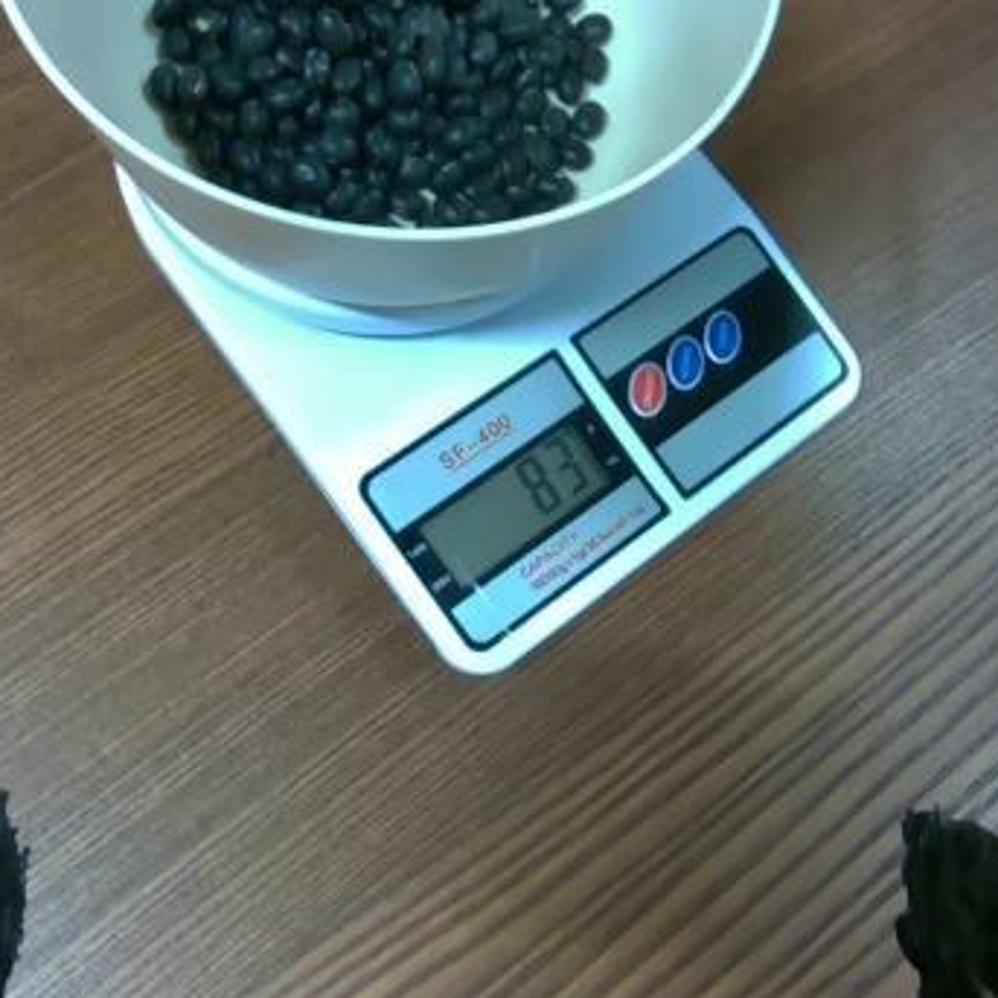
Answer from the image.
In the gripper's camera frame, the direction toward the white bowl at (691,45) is up.
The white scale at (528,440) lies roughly 172 millimeters from the fingertips.
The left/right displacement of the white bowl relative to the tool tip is 51 millimeters right.
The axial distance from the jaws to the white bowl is 187 millimeters.
